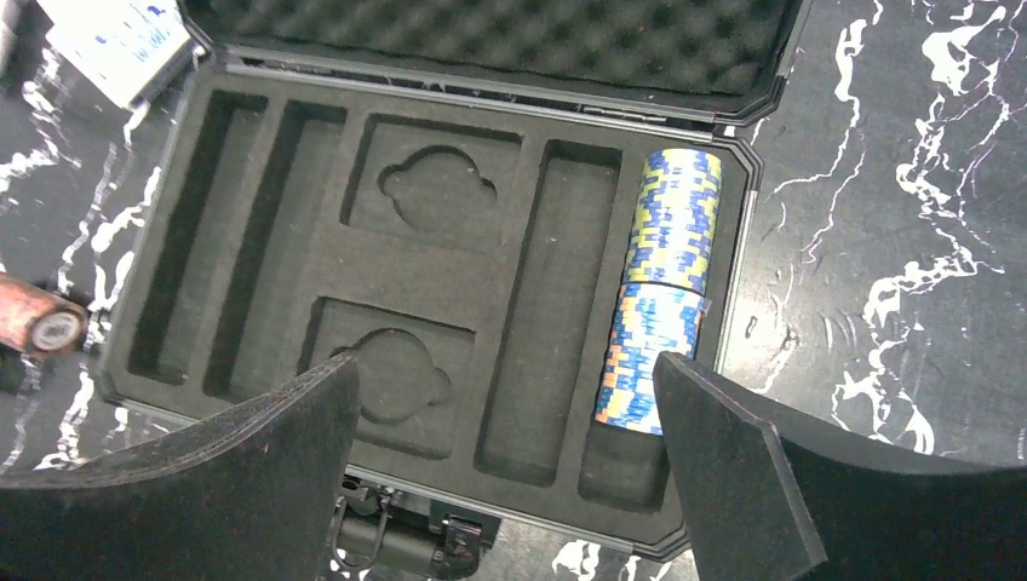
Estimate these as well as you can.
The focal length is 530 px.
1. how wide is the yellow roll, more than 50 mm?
no
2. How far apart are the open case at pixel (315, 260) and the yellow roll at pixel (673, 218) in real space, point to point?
187 mm
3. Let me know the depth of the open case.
283 mm
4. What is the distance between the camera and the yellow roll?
245 mm
